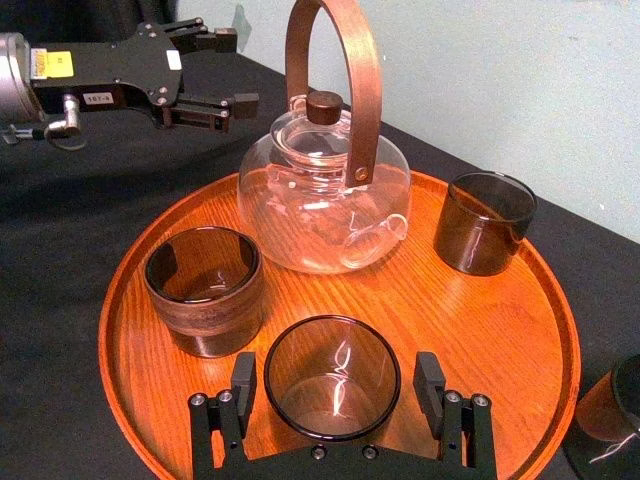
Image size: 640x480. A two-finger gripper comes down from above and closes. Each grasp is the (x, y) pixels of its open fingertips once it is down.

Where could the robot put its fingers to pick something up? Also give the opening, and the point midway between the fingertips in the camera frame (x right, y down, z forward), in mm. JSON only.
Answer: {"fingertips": [[429, 208], [538, 240]], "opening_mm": 86, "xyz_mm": [128, -18, 316]}

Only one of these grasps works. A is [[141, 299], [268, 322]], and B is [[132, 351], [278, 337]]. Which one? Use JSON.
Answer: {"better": "A", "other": "slips"}

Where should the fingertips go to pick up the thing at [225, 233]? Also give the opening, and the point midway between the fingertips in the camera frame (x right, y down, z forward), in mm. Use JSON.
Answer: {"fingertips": [[140, 314], [277, 274]], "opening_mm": 90, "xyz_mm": [-73, 31, 259]}

